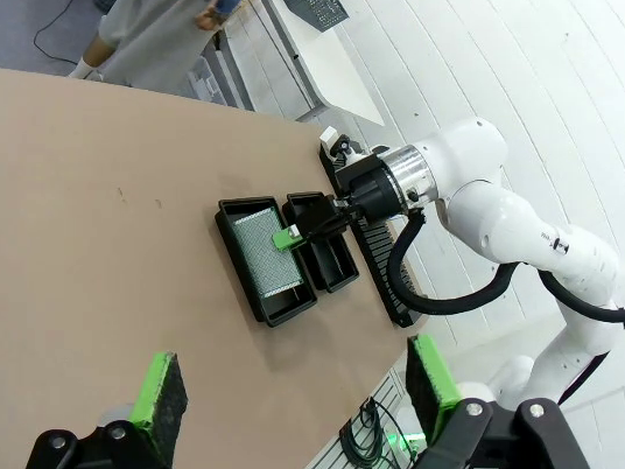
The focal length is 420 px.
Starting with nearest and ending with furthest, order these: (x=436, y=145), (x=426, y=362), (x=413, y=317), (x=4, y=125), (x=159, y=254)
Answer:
(x=426, y=362) < (x=4, y=125) < (x=159, y=254) < (x=436, y=145) < (x=413, y=317)

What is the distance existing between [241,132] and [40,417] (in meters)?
0.579

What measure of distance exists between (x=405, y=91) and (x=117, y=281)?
6.205 ft

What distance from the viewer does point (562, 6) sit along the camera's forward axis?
154.0 centimetres

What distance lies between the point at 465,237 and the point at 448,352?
5.695ft

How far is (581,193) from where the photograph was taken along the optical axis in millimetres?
1641

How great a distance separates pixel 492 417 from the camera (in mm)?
95

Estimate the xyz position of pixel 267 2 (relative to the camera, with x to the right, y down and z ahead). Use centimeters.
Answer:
(-14.5, -75.3, 122.8)

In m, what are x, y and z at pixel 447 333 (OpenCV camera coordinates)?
(0.696, 0.511, 2.072)

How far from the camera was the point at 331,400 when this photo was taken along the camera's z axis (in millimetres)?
637

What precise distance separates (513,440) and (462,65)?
2072 millimetres

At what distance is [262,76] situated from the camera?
7.913 ft

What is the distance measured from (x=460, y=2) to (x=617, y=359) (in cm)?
192.0

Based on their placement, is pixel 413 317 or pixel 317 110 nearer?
pixel 413 317

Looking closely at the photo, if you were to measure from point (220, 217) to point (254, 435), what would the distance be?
0.294m

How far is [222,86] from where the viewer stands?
7.799 feet

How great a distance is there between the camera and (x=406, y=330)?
985mm

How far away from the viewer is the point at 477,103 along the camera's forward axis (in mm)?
1839

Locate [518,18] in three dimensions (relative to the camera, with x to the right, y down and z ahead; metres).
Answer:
(0.988, -1.024, 1.661)

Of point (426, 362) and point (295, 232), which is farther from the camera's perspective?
point (295, 232)

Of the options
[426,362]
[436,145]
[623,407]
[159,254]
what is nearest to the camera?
[426,362]

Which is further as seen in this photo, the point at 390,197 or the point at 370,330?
the point at 370,330

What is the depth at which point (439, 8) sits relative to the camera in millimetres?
1851
